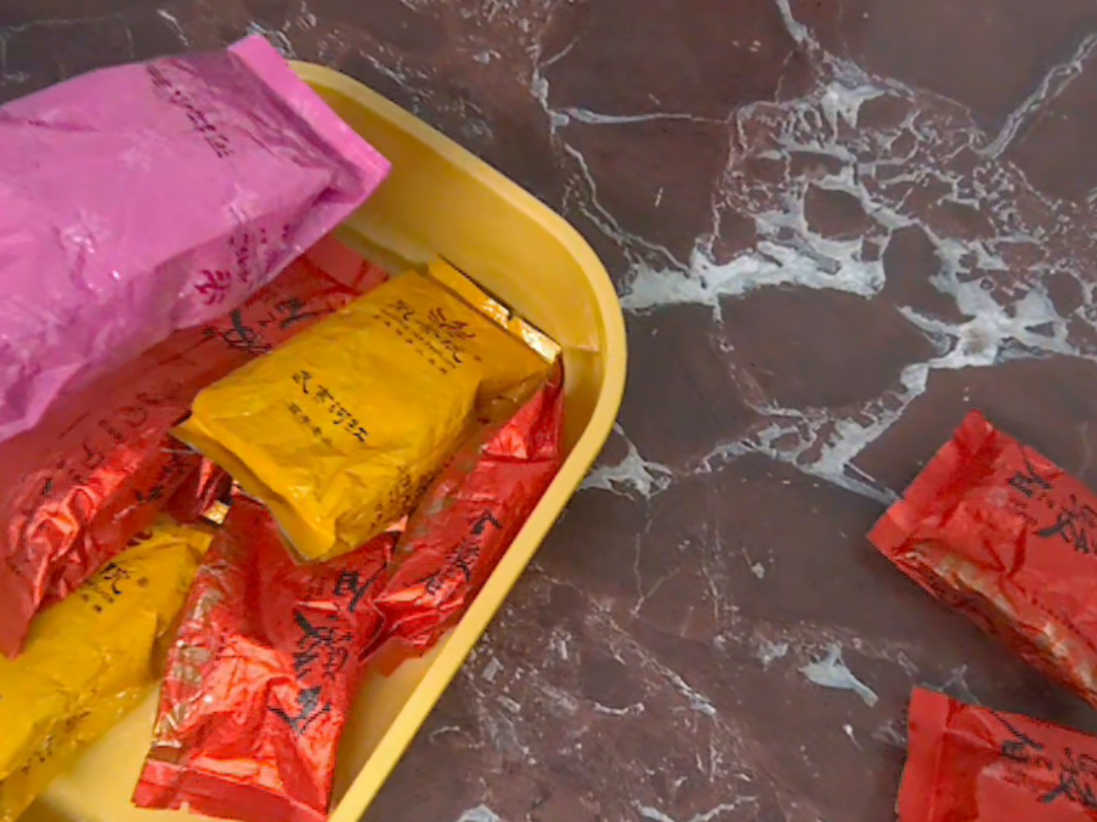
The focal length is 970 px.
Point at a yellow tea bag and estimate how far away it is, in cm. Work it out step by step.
Pixel: (332, 424)
Endpoints: (307, 327), (441, 468)
Size in pixels = sqrt((441 - 307)^2 + (468 - 327)^2) = 195 px
True size: about 5.5 cm
Depth = focal length * true size / size in pixels = 970 * 5.5 / 195 = 27.4 cm
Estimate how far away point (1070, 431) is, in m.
0.344
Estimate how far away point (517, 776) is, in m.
0.306
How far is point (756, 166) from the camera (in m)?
0.362
